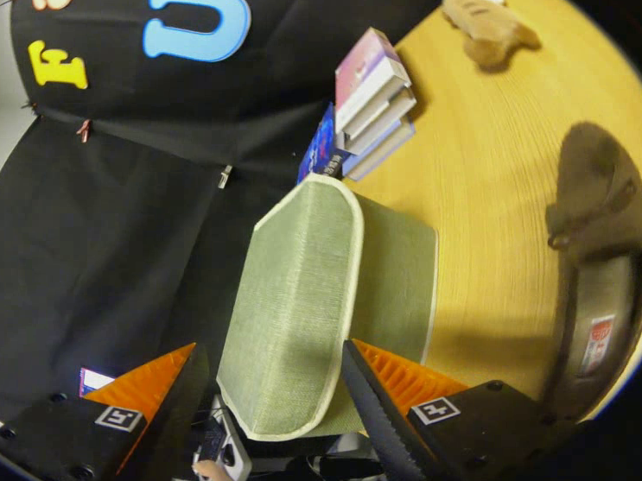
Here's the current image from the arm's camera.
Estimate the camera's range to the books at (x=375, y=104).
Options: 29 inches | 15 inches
15 inches
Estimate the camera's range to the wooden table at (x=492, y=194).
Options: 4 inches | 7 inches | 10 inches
10 inches
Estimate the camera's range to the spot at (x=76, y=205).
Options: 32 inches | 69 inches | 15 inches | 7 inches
32 inches
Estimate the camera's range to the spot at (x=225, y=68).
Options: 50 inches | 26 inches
26 inches
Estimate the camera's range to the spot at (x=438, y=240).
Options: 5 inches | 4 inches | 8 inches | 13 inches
13 inches
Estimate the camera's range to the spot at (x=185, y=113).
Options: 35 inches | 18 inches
35 inches
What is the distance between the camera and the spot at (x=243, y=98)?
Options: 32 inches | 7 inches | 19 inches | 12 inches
32 inches
